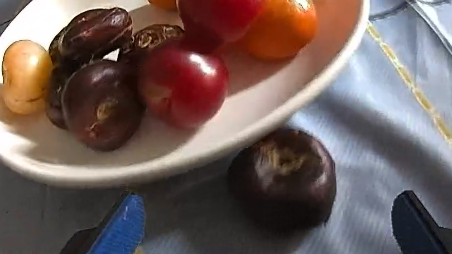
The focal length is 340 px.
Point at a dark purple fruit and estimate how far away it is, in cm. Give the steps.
Position in the image: (283, 181)
Edges: (243, 210), (331, 157)
Size in pixels = √((331 - 243)² + (210 - 157)²) = 103 px
Real size ≈ 4.0 cm
Depth = focal length × real size / size in pixels = 340 × 4.0 / 103 = 13.2 cm
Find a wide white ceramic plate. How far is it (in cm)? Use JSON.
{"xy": [267, 93], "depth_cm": 16.8}
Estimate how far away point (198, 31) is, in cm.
14.3
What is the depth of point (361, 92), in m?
0.175
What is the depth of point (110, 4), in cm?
25.4
